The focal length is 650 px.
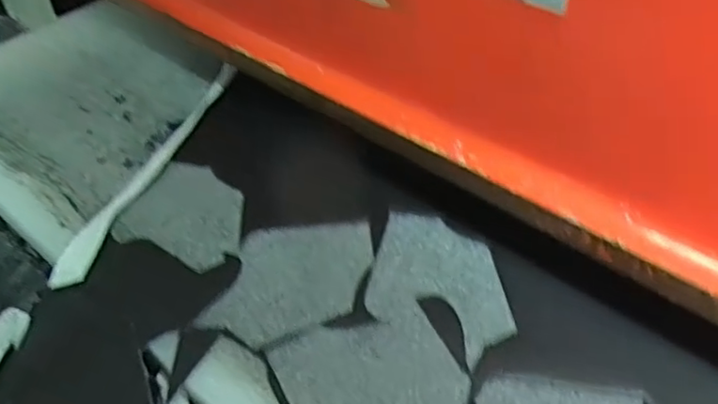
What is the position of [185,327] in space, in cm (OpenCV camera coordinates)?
(-12.3, 8.9, 46.1)

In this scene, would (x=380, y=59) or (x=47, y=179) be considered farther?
(x=47, y=179)

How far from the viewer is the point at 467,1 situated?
0.41 metres

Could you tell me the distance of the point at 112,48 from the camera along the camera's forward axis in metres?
0.71

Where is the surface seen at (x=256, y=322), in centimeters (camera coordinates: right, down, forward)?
(-7.4, 8.6, 46.5)

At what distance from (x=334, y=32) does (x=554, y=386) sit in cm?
31.0

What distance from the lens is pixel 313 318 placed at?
46.7 cm

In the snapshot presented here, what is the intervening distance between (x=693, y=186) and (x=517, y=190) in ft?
0.36

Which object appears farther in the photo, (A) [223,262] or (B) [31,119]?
(B) [31,119]

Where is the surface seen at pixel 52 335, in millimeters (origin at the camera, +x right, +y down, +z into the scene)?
(-227, 99, 481)

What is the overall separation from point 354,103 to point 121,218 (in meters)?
0.21

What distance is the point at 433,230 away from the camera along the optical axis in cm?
51.4

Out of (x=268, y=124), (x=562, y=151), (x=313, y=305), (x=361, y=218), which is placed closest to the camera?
(x=562, y=151)

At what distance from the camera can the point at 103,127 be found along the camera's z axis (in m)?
0.62

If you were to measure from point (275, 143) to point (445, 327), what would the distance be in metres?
0.23

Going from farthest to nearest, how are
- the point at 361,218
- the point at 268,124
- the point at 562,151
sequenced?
the point at 268,124
the point at 361,218
the point at 562,151

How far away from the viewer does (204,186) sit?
0.56 meters

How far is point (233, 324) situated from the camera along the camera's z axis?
1.523ft

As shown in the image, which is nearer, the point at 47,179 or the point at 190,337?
the point at 190,337

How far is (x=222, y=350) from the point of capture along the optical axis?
1.466 feet

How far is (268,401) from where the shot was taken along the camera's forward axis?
16.41 inches

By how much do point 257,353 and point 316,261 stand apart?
88 mm

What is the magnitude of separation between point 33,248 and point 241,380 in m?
0.26
